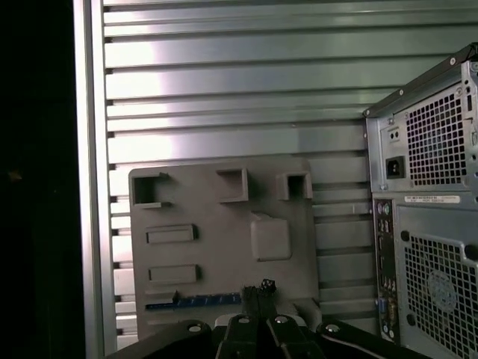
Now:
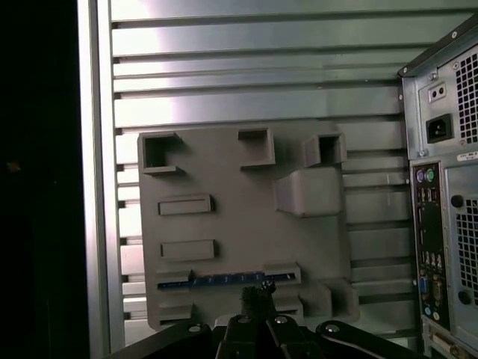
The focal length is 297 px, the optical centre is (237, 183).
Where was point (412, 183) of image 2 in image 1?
[374, 214]
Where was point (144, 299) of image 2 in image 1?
[135, 317]
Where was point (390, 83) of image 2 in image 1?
[357, 121]
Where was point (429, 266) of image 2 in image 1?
[386, 289]
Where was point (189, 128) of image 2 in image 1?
[176, 164]
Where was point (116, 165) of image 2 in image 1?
[110, 197]
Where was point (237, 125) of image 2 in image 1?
[219, 161]
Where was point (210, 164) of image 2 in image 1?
[194, 197]
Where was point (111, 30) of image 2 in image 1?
[105, 75]
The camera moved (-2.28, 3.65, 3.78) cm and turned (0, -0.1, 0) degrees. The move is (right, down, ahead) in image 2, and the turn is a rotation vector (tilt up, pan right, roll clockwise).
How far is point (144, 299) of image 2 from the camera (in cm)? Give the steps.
In image 1: (135, 317)
Lens distortion: small
Corrected for the turn = (135, 317) rotated by (0, 0.1, 0) degrees = (136, 317)
Shift in y = 317 - 299 = 18 px
Pixels from centre = 317 - 183 = 134 px
Depth = (focal length * move down - pixels from centre * move ahead) / shift = (297 * 3.65 - 134 * 3.78) / 18 = (1084.05 - 506.52) / 18 = 577.53 / 18 = 32.1 cm
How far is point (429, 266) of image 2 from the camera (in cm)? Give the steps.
In image 1: (386, 289)
Lens distortion: small
Corrected for the turn = (386, 289) rotated by (0, 0.1, 0) degrees = (387, 289)
Shift in x = 387 - 429 = -42 px
Pixels from centre = 387 - 237 = 150 px
Depth = (focal length * move right - pixels from centre * move ahead) / shift = (297 * (-2.28) - 150 * 3.78) / (-42) = (-677.16 - 567) / (-42) = -1244.16 / (-42) = 29.6 cm
